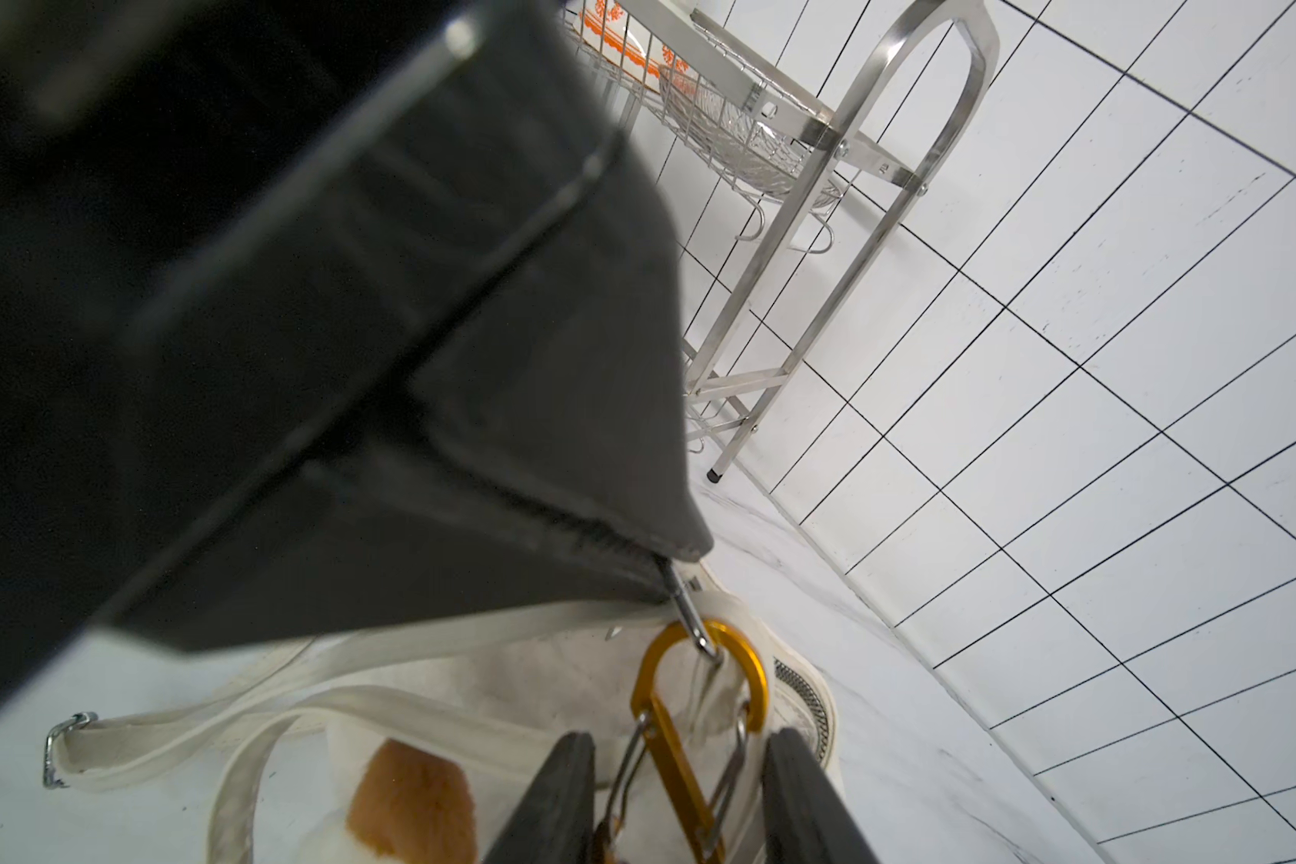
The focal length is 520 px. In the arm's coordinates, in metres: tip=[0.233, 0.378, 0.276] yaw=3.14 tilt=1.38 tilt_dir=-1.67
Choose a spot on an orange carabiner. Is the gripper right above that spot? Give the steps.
Orange carabiner: pixel (661, 738)
Spot straight below the gripper: (684, 756)
Error right in the image ≈ -0.009 m
Error up in the image ≈ -0.003 m
Image right, in the arm's axes = (cos(yaw), sin(yaw)) = (cos(3.14), sin(3.14)) = (-1.000, 0.002)
Image up, in the arm's axes = (-sin(yaw), cos(yaw)) = (-0.002, -1.000)
Move = error right × image right + error up × image up = -0.009 × (-1.000, 0.002) + (-0.003) × (-0.002, -1.000) = (0.009, 0.003) m
Goal = tip + move = (0.233, 0.378) + (0.009, 0.003) = (0.242, 0.381) m
Distance to move = √(0.009² + 0.003²) = 0.009 m
Lined up (within 0.02 m)? 0.009 < 0.02, so yes
